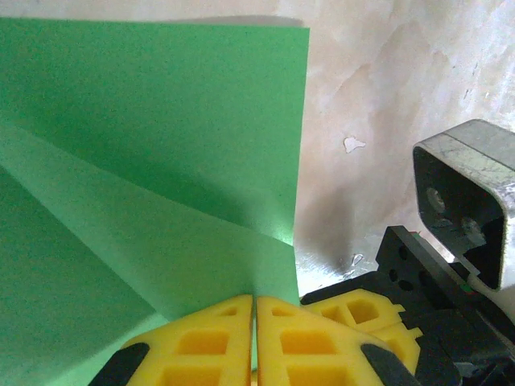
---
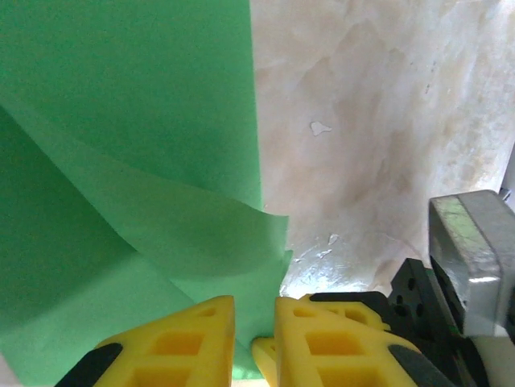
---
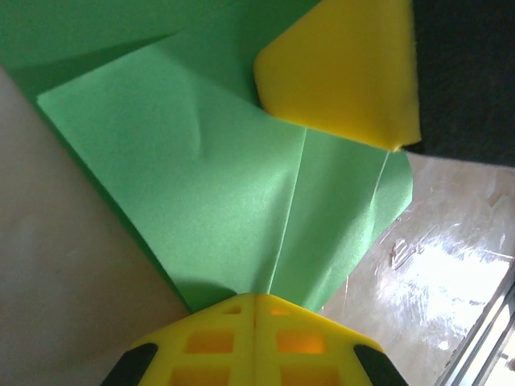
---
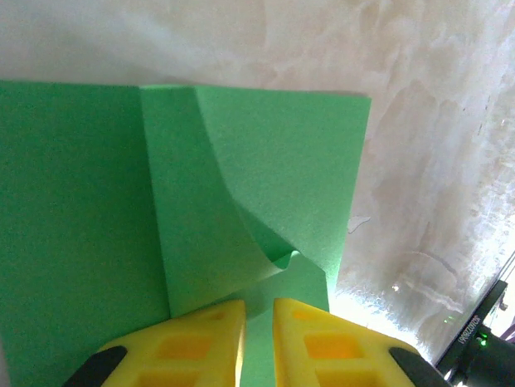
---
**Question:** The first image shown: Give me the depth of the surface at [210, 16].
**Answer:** 7.4 cm

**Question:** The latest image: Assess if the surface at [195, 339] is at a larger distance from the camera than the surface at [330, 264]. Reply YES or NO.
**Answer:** NO

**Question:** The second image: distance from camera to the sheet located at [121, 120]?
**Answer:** 9.0 cm

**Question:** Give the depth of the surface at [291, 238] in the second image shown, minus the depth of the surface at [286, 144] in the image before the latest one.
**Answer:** 7.1 cm

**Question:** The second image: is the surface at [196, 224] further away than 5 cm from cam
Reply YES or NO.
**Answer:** YES

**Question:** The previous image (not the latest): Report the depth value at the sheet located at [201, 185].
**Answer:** 7.8 cm

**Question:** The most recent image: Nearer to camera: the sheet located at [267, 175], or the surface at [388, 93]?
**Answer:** the sheet located at [267, 175]

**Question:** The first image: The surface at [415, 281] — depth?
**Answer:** 13.7 cm

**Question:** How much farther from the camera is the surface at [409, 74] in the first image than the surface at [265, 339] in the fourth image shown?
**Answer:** 3.7 cm

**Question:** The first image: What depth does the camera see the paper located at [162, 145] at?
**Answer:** 7.7 cm

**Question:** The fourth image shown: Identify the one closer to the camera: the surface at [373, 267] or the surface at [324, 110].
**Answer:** the surface at [324, 110]

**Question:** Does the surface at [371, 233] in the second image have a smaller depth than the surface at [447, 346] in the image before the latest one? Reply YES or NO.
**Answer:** NO

